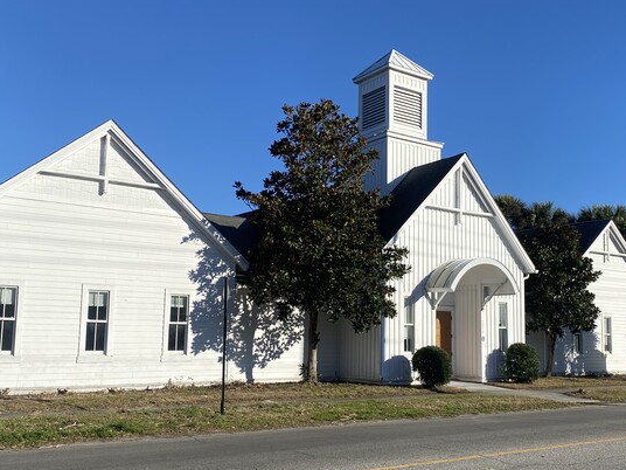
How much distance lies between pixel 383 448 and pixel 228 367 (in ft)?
36.9

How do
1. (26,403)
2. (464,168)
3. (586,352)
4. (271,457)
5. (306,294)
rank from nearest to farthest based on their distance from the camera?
(271,457) → (26,403) → (306,294) → (464,168) → (586,352)

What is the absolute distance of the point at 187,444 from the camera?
1137cm

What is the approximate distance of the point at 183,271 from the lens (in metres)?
20.9

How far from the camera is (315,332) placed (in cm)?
2228

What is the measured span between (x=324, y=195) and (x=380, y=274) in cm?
273

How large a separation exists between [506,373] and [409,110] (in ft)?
32.5

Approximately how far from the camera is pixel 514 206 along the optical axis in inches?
1958

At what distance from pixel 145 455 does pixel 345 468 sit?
9.73 feet

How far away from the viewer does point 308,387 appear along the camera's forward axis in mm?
21028

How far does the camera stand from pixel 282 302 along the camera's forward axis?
70.7ft

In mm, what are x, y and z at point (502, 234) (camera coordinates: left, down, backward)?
(-6707, -21, -25859)

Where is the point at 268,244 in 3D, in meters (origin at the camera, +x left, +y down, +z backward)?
(1.24, 0.28, -20.51)

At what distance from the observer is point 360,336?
2323cm

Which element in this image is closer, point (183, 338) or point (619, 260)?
point (183, 338)

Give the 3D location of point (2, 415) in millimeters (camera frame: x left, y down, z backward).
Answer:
(6022, 3512, -14489)

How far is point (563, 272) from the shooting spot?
90.0 ft

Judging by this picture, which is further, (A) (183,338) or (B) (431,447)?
(A) (183,338)

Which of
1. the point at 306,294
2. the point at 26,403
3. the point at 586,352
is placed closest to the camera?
the point at 26,403

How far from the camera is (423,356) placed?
22117 millimetres

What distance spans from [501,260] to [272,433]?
14.9 metres

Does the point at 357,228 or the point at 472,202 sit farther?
the point at 472,202

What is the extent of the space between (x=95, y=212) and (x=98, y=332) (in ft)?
10.4
